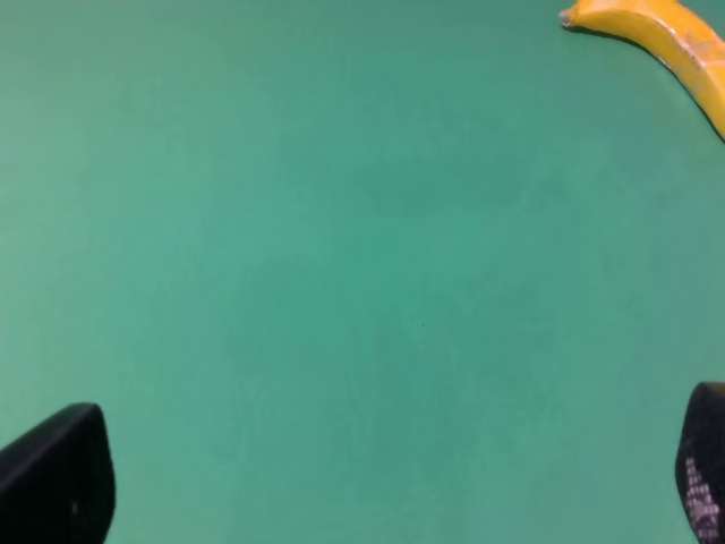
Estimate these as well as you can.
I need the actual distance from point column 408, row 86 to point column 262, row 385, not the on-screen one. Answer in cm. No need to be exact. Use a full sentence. The vector from point column 408, row 86 to point column 262, row 385 has a length of 24 cm.
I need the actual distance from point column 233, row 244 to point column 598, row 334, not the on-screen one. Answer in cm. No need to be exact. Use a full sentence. The vector from point column 233, row 244 to point column 598, row 334 has a length of 22 cm.
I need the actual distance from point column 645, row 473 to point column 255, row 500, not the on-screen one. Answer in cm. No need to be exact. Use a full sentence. The vector from point column 645, row 473 to point column 255, row 500 has a length of 20 cm.
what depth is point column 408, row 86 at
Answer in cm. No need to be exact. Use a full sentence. From where the picture was taken, point column 408, row 86 is about 49 cm away.
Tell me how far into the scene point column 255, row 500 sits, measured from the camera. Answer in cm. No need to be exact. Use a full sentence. Measured from the camera, point column 255, row 500 is 34 cm away.
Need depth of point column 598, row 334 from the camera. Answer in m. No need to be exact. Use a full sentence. Point column 598, row 334 appears at a camera distance of 0.39 m.
